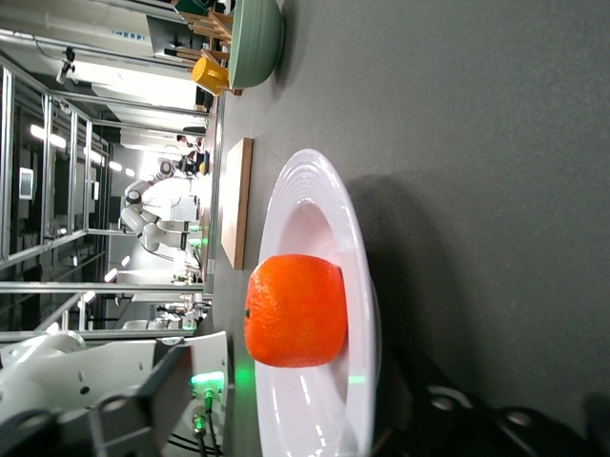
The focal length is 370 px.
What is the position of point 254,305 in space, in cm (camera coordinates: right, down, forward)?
(-3.1, 4.4, 21.3)

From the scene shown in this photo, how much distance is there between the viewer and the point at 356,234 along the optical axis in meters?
0.140

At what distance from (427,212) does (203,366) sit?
0.694 meters

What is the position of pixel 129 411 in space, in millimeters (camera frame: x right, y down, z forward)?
(-51, 52, 104)

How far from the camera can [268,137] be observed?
1.707 feet

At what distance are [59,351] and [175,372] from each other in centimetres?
71.2

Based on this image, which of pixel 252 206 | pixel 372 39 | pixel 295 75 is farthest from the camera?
pixel 252 206

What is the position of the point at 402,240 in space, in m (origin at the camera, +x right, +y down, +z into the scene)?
(0.045, 0.005, 0.178)

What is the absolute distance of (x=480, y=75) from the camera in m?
0.135

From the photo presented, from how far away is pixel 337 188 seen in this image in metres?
0.161

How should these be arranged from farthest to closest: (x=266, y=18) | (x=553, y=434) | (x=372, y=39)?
(x=266, y=18) > (x=372, y=39) > (x=553, y=434)

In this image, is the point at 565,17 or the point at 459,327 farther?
the point at 459,327

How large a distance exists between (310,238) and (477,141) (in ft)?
0.485

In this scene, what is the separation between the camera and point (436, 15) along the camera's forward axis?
0.163 metres

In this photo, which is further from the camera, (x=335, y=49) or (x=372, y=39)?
(x=335, y=49)

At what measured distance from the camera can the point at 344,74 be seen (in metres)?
0.263

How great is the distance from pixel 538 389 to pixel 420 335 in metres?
0.058

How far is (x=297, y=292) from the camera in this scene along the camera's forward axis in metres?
0.203

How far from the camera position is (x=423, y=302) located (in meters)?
0.159

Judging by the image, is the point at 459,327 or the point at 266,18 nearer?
the point at 459,327

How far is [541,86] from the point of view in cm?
11.0

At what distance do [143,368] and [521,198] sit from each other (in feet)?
2.288

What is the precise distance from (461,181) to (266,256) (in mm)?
201
